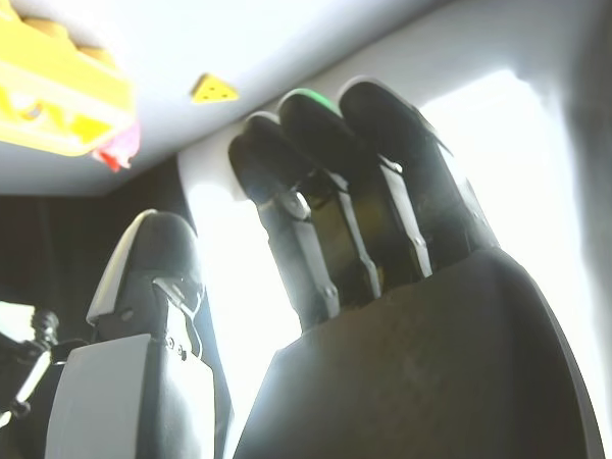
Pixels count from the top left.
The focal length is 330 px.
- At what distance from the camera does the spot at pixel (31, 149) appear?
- 18 in
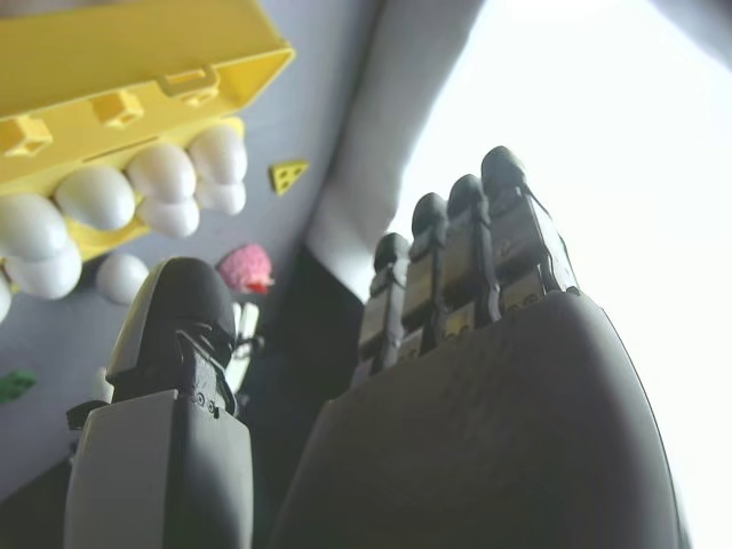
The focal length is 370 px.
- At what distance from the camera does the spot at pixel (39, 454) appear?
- 20 in
